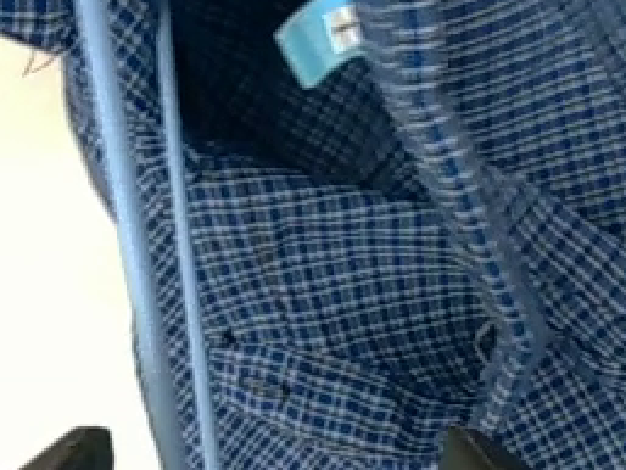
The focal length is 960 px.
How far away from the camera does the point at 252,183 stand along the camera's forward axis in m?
0.292

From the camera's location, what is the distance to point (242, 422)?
1.104 ft

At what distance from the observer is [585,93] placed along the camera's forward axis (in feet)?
1.086

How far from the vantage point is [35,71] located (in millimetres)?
447

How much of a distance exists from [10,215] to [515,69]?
9.25 inches

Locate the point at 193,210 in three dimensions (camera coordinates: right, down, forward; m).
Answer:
(-0.036, -0.007, 0.291)

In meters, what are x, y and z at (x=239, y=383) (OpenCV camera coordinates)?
(-0.024, 0.048, 0.303)

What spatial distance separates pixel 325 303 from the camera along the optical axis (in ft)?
0.981

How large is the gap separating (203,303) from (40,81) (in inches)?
7.56

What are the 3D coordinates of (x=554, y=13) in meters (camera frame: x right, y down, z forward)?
(0.080, -0.073, 0.326)

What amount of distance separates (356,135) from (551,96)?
0.067 m

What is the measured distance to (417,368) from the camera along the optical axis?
11.92 inches

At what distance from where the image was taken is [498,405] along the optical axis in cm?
27.6

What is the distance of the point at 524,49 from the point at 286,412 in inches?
5.78

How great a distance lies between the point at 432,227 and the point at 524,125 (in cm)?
5.9

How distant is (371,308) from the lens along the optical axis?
11.80 inches

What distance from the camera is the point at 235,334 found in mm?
303
